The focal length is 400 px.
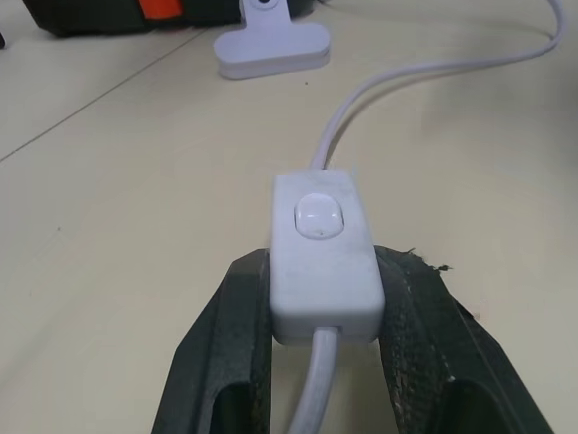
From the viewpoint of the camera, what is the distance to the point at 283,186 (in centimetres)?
10.8

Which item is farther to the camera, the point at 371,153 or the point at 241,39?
the point at 241,39

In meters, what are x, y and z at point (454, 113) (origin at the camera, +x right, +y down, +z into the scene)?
(0.081, -0.051, 0.193)

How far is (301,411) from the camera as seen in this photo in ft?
0.242

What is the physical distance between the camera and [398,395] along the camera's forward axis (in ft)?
0.242

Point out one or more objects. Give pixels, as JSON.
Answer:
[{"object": "thin white cord", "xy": [428, 68]}]

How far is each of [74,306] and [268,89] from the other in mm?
159

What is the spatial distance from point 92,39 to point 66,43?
2.2cm

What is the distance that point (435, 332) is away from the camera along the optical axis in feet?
0.213

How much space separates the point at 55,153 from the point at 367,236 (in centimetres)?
18.7

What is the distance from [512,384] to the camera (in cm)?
6.1

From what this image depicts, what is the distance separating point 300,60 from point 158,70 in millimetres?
100

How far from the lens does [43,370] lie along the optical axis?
0.381 ft

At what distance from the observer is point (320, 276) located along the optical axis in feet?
0.272

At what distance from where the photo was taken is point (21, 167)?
0.656ft

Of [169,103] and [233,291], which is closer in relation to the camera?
[233,291]

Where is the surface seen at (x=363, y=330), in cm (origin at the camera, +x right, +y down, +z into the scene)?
(1.5, 2.4, 8.1)

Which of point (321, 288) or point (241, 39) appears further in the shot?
point (241, 39)
